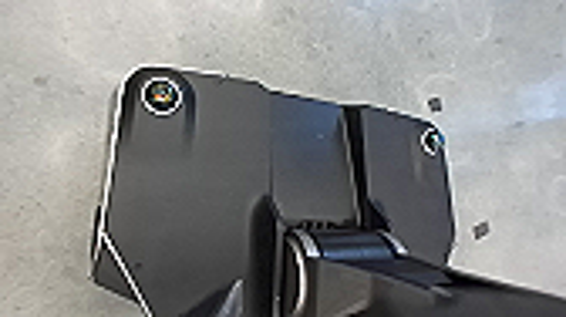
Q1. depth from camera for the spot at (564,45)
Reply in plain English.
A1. Measured from the camera, the spot at (564,45) is 1.511 m away.

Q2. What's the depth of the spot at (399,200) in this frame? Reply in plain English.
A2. Measured from the camera, the spot at (399,200) is 0.595 m away.

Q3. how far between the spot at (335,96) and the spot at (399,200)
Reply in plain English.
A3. The spot at (335,96) and the spot at (399,200) are 0.442 m apart.

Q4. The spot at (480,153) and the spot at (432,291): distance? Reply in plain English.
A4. The distance of the spot at (480,153) from the spot at (432,291) is about 1.113 m.

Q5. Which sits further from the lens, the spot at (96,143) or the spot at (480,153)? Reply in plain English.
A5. Of the spot at (480,153) and the spot at (96,143), the one sitting further away is the spot at (480,153).

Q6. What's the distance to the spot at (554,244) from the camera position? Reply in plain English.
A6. The camera sees the spot at (554,244) at a depth of 1.280 m.

